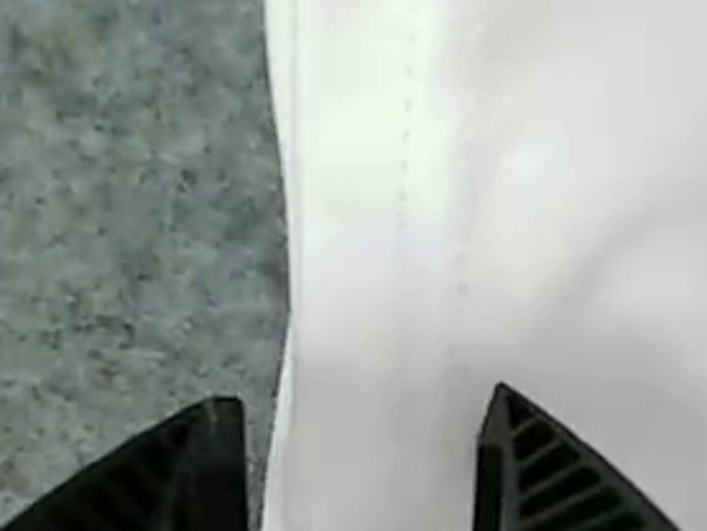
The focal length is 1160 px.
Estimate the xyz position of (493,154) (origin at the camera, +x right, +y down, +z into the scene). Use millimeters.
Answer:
(14, -11, 120)

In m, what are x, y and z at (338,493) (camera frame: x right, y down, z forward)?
(-0.002, 0.026, 0.130)

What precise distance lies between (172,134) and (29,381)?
0.04m

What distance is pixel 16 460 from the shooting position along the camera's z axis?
14.0cm

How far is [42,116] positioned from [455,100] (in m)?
0.05

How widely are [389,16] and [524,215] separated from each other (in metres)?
0.03

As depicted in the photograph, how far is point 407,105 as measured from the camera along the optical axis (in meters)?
0.12

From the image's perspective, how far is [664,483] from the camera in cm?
12.6

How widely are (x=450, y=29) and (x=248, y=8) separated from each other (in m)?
0.02

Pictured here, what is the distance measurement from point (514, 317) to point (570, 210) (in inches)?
0.50

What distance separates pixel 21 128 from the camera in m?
0.13

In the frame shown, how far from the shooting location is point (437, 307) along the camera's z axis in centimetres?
12.4

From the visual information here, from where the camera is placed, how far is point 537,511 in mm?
107

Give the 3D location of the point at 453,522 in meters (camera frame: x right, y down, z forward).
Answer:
(0.011, 0.028, 0.130)

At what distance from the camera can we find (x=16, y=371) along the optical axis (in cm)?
13.7

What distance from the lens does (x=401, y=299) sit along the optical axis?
0.12 m

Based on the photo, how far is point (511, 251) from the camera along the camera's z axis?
0.12 meters
